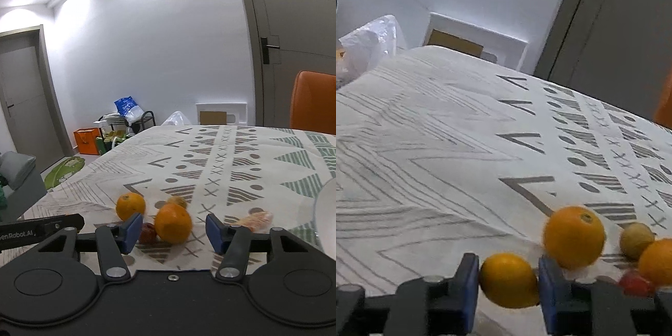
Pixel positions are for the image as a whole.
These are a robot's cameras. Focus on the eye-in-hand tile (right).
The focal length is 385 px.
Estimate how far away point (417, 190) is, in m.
0.237
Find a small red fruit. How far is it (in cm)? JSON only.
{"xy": [636, 285], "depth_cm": 20.8}
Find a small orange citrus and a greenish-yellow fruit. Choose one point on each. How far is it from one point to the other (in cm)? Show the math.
Small orange citrus: pixel (510, 279), depth: about 13.1 cm
Greenish-yellow fruit: pixel (637, 238), depth: about 25.2 cm
Offset in the image plane: about 8.7 cm
Depth offset = 25.2 - 13.1 = 12.1 cm
Total distance = sqrt(offset in the image plane^2 + depth offset^2) = sqrt(8.7^2 + 12.1^2) = 14.9 cm
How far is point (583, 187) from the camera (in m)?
0.301
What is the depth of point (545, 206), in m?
0.270
